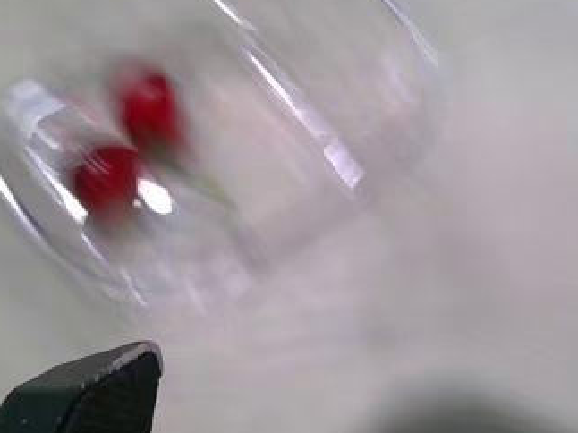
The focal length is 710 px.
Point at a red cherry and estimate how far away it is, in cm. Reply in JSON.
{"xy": [106, 176], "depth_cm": 27.8}
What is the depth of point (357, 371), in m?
0.27
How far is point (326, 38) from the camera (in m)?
0.32
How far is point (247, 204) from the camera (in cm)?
28.8
